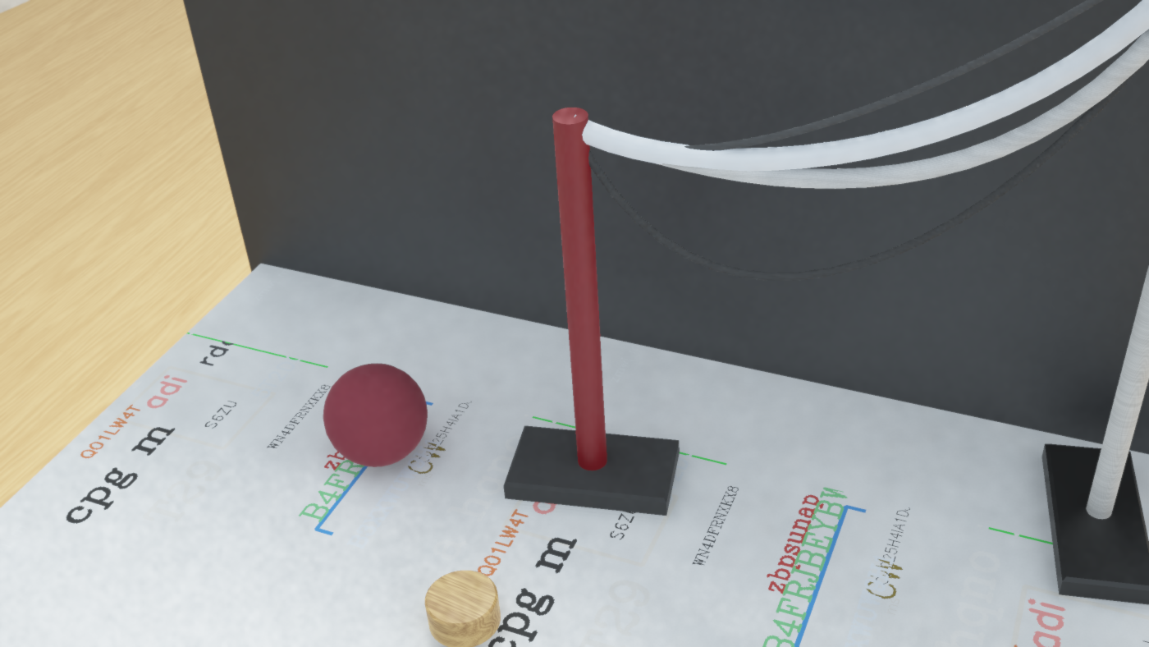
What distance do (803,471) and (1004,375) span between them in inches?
5.59

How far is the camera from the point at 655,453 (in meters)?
0.810

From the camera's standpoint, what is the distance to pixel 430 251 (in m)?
0.954

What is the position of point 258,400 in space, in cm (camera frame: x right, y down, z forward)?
(-22.2, 5.4, 89.8)

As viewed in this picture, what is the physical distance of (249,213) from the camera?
3.308 feet

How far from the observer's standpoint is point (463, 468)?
831 millimetres

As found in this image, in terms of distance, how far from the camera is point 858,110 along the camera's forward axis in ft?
2.057

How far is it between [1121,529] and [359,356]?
1.702ft

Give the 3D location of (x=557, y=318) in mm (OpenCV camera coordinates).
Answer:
(-12, -3, 942)

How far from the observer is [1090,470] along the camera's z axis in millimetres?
776

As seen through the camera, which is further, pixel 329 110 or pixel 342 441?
pixel 329 110

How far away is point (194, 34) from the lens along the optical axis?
0.923 meters

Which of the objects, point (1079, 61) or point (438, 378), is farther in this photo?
point (438, 378)

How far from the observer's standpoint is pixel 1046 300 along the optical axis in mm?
772

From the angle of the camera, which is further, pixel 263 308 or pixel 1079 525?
pixel 263 308

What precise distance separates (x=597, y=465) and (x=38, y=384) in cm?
182.5

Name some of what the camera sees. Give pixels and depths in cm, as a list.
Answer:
- ball (375, 415): 79.4 cm

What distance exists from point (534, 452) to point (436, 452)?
7.1cm
